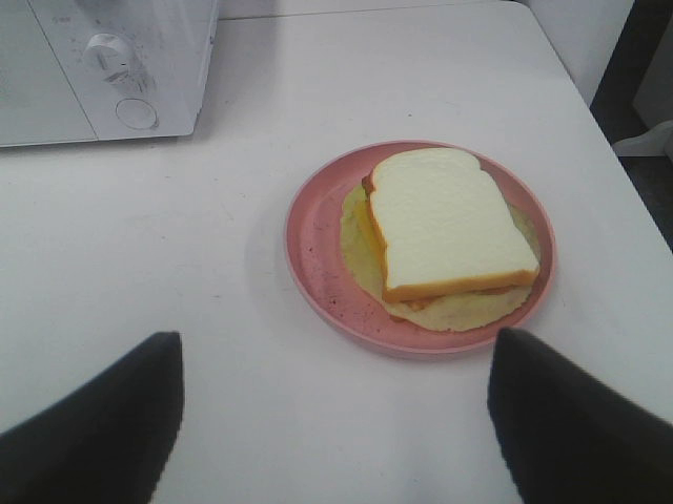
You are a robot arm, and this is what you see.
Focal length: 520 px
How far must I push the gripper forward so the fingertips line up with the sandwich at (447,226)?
10.3 inches
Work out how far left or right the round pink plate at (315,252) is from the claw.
0.4 inches to the left
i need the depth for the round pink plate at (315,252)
17.0 inches
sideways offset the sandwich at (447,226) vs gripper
3.4 inches to the right
